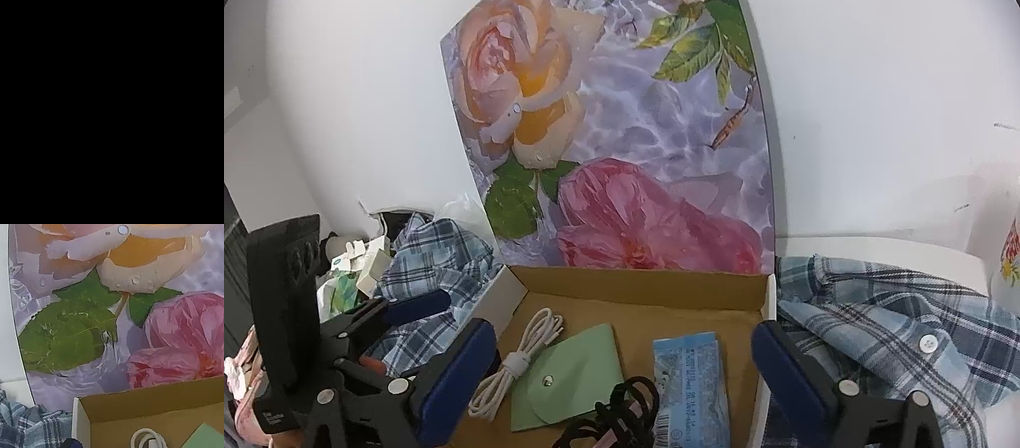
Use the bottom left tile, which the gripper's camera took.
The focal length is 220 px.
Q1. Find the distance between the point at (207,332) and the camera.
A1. approx. 19.9 centimeters

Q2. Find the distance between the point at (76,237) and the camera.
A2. approx. 18.1 centimeters

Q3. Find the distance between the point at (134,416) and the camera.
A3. approx. 20.4 centimeters

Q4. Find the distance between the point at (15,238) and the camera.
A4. approx. 18.3 centimeters

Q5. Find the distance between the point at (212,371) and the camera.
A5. approx. 21.0 centimeters

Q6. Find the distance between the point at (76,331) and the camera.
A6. approx. 20.6 centimeters

